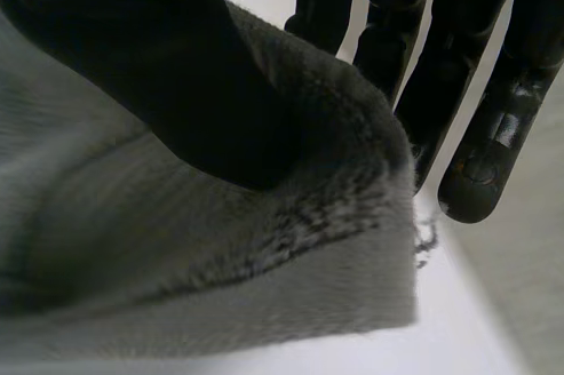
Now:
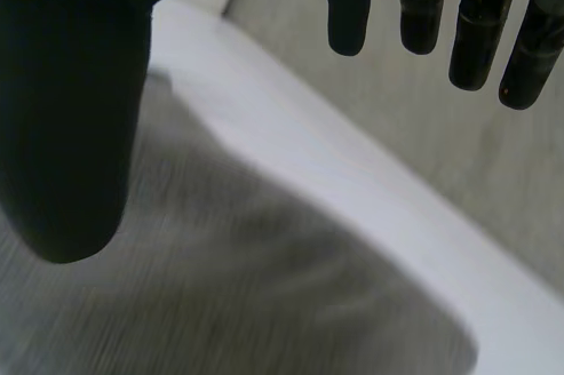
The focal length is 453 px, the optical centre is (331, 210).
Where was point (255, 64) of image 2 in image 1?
out of view
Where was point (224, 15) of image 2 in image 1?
out of view
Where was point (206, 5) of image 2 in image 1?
out of view
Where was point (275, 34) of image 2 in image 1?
out of view
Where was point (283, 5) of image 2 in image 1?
out of view
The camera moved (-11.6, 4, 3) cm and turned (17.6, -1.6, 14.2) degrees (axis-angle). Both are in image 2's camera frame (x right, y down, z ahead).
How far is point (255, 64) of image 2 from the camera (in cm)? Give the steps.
Match in image 1: out of view, so can't triangulate
Estimated depth ≈ 76.3 cm
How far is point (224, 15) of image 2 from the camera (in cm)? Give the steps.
Match in image 1: out of view, so can't triangulate
Estimated depth ≈ 91.2 cm
